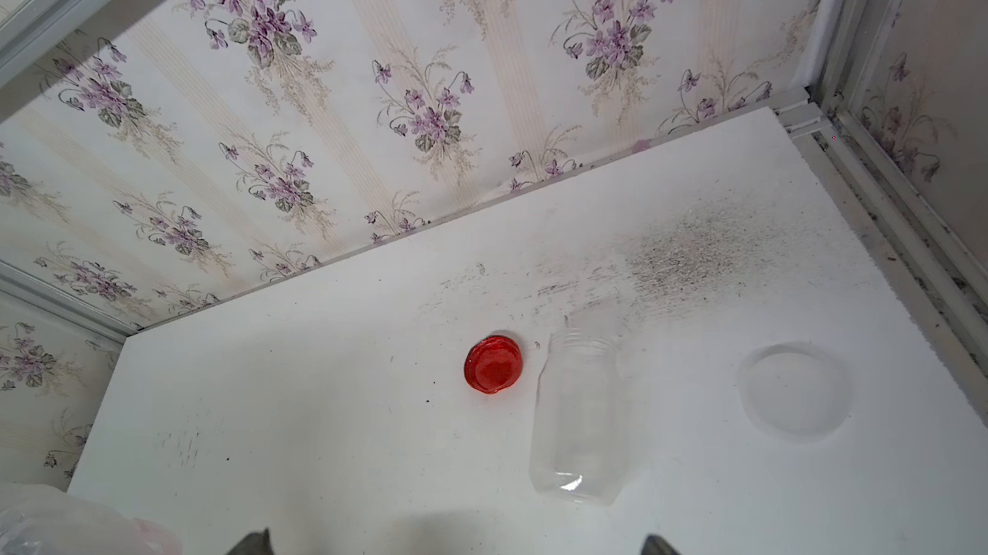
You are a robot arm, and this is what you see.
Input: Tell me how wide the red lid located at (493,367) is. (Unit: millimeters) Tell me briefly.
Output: Something like 66 mm.
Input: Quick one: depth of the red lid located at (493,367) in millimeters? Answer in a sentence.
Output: The depth is 453 mm.
